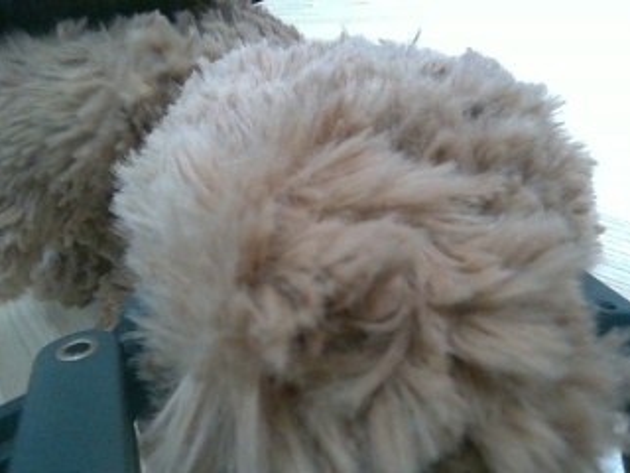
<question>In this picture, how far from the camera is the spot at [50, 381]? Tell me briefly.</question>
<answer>It's about 6.6 centimetres away.</answer>
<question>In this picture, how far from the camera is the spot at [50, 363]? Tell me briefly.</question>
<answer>It's about 7.1 centimetres away.</answer>
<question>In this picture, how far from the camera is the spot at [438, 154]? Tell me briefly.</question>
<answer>It's about 6.9 centimetres away.</answer>
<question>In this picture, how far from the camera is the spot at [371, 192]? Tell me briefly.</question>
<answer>It's about 6.2 centimetres away.</answer>
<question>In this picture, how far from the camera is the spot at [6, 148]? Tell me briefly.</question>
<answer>It's about 11.5 centimetres away.</answer>
